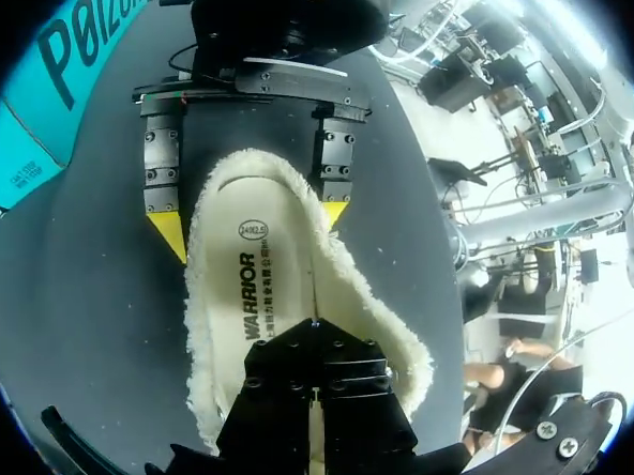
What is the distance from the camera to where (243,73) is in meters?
0.082

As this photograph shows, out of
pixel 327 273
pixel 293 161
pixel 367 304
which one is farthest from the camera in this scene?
pixel 293 161

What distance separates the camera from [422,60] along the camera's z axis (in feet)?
4.158

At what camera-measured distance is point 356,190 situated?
193 millimetres

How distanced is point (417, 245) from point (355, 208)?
7.8 centimetres

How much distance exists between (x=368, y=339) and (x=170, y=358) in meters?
0.133

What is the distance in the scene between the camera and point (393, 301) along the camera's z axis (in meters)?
0.188

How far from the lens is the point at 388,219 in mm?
201

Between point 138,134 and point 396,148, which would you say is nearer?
point 138,134

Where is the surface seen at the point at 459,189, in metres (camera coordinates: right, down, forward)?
(0.733, -0.246, 0.977)

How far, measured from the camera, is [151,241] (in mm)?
126

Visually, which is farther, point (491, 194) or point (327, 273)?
point (491, 194)

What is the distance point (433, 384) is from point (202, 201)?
282 mm

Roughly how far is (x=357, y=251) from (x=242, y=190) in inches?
4.04

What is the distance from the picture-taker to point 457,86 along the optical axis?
129.9 centimetres

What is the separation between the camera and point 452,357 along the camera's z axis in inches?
8.28

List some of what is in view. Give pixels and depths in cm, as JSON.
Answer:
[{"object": "insole", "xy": [248, 287], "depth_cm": 12.5}]

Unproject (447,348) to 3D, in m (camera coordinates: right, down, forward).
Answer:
(0.151, 0.128, 0.208)
